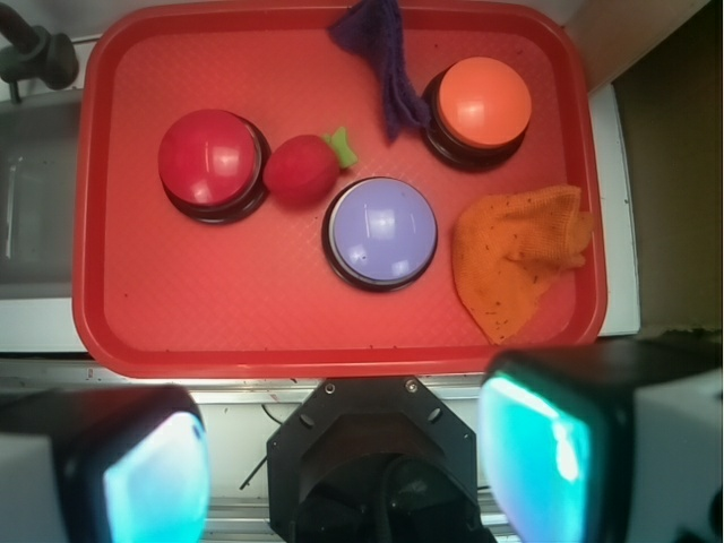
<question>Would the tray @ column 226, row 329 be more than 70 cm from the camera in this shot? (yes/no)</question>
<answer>no</answer>
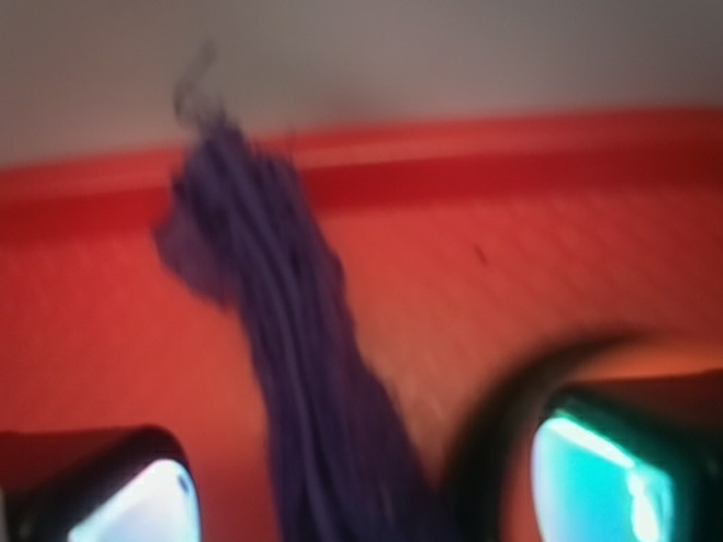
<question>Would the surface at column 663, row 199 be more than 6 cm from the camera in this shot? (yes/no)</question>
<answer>yes</answer>
